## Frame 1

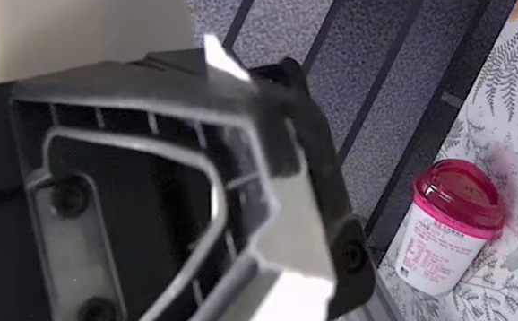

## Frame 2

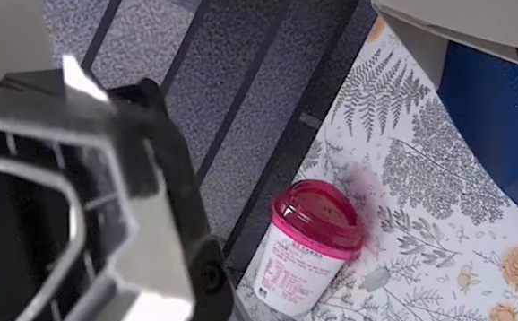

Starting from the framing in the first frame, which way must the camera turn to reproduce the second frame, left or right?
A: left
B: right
B
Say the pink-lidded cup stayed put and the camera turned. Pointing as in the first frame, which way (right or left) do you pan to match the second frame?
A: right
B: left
A
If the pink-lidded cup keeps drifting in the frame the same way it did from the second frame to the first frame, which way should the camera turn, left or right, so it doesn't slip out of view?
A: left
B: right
B
